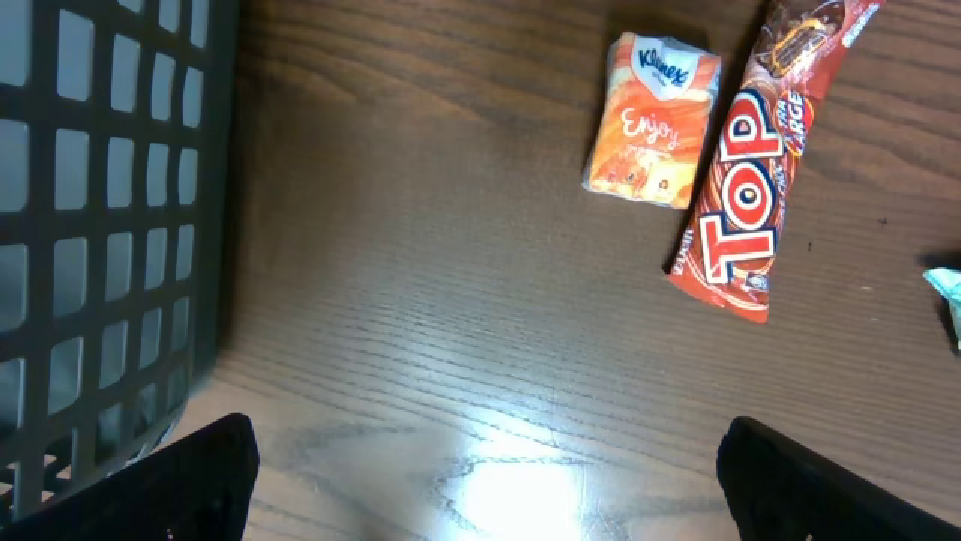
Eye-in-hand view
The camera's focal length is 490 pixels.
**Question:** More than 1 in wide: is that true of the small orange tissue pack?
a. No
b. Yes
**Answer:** b

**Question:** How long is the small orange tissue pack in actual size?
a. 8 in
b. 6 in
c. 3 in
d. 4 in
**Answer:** c

